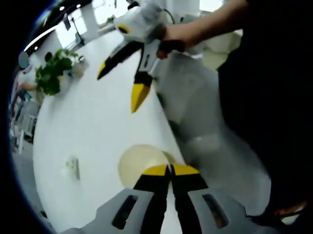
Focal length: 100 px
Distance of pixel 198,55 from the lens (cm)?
74.6 centimetres.

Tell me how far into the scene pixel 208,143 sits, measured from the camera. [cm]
22.6 centimetres.

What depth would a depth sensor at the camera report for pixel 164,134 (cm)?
29.1 centimetres.

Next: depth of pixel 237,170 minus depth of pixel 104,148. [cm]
-12.9 centimetres.

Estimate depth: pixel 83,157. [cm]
26.0 centimetres.

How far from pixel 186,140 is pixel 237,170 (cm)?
16.4 centimetres.

